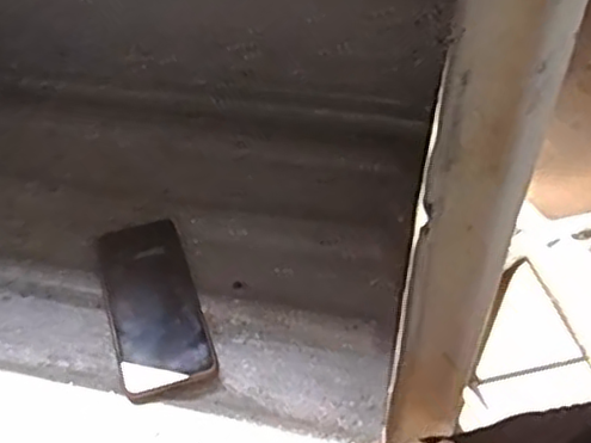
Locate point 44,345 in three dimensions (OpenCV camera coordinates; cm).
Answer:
(-22.2, 11.0, 67.2)

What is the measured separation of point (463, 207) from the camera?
34.2cm

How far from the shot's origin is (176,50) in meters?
0.82

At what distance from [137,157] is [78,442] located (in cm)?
31.4

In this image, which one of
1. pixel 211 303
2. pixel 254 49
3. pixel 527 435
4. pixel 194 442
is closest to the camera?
pixel 527 435

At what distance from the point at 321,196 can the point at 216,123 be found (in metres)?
0.15

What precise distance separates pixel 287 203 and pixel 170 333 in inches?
7.20

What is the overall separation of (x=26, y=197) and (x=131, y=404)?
0.877 feet

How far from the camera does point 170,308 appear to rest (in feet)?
2.22

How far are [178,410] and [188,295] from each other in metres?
0.10

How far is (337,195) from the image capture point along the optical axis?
0.76 meters

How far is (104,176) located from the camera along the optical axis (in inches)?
31.37

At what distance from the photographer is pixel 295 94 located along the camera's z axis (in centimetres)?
82.0

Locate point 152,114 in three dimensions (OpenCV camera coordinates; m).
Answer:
(-0.158, -0.118, 0.837)

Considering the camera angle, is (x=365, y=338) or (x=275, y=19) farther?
(x=275, y=19)

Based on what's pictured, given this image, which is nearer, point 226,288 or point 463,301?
point 463,301

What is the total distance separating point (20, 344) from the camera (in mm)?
673

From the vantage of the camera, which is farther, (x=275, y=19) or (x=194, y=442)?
(x=275, y=19)

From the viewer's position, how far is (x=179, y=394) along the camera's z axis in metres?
0.64

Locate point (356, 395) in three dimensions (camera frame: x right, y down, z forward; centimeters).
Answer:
(4.7, 13.9, 64.4)

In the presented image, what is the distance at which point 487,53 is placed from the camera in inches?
11.14

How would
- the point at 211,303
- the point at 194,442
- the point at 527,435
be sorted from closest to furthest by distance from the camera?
the point at 527,435, the point at 194,442, the point at 211,303

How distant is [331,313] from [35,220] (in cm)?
31.0
